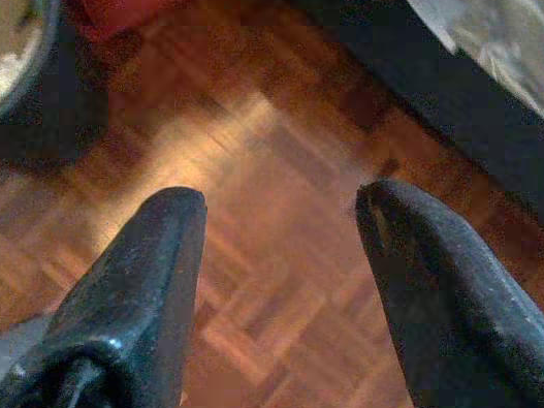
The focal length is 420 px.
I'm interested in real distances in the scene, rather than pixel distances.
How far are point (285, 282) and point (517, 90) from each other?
42.0 centimetres

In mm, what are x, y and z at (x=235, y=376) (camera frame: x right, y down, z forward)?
(-58, 275, 659)

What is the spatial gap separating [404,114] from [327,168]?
0.539ft

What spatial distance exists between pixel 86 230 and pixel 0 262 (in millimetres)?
134

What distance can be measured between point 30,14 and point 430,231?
0.59 m

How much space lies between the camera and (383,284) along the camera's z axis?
91mm

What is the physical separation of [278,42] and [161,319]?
695mm

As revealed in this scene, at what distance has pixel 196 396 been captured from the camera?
65.0 centimetres

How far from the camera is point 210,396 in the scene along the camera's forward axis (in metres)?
0.65

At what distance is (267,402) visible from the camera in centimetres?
66.2

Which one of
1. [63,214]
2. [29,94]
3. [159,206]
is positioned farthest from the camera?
[63,214]

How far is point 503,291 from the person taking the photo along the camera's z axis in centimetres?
5.9

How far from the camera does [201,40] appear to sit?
67.9 cm

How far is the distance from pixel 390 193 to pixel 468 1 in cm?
44.8

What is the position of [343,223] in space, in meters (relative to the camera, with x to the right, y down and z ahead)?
(0.117, 0.033, 0.688)

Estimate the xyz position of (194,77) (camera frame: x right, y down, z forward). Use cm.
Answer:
(-12.7, -20.5, 67.6)

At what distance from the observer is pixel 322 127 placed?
2.272ft

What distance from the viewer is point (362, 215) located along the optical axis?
0.10 m

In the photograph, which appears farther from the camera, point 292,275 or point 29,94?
point 292,275

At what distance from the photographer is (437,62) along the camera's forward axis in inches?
21.13

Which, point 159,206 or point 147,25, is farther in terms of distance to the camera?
point 147,25

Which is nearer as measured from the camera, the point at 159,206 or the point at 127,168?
the point at 159,206

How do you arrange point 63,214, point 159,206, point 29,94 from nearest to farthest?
point 159,206 → point 29,94 → point 63,214
